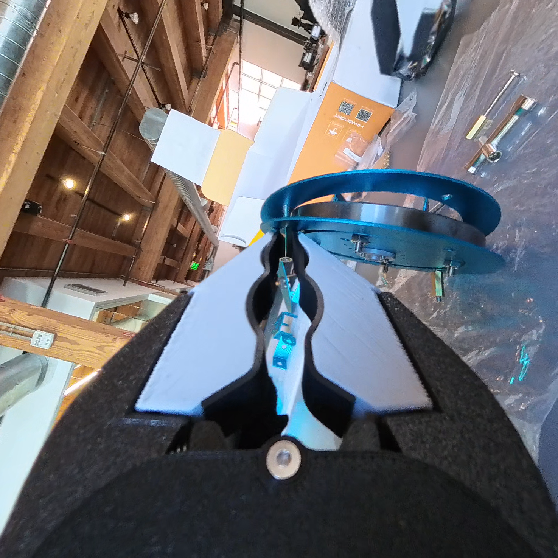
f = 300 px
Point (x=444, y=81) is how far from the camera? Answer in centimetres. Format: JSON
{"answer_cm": 26.1}
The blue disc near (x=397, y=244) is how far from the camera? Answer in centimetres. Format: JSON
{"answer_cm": 12.4}
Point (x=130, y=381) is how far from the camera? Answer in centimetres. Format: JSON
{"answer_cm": 7.1}
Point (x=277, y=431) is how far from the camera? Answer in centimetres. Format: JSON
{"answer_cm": 29.3}
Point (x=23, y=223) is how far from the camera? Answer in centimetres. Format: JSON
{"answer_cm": 327.1}
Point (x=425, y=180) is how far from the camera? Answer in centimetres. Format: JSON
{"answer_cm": 10.9}
